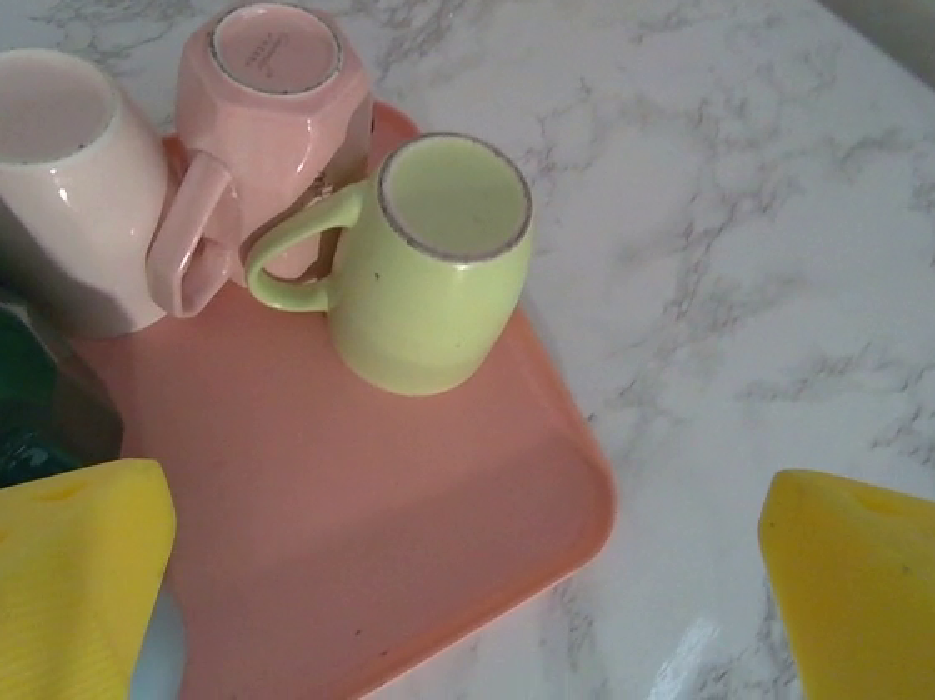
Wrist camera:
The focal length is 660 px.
[request] Moving the pink mug at (272, 107) toward the pale green ceramic mug at (420, 290): is that a move to the left or to the right in this view? Return JSON.
[reply] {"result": "right"}
[request] As pictured, is the tray at (360, 524) to the left or the right of the gripper fingers? Return JSON.
[reply] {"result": "left"}
[request] which way does the pink mug at (272, 107) move in the image to get to the tray at (360, 524), up or down? Return JSON.
[reply] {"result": "down"}
[request] In image coordinates, must the pale green ceramic mug at (420, 290) move up or down to reach the pink mug at (272, 107)? Return JSON.
[reply] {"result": "up"}
